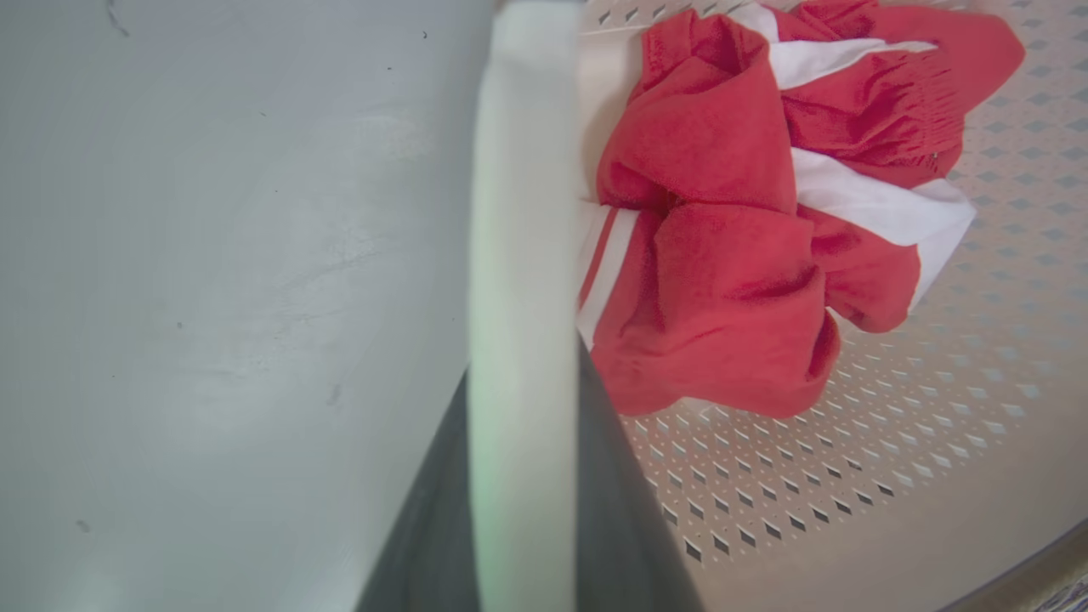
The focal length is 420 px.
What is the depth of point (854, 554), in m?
0.17
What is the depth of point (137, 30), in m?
0.18
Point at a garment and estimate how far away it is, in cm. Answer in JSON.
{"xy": [784, 213], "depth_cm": 16.4}
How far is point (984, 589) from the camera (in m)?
0.15
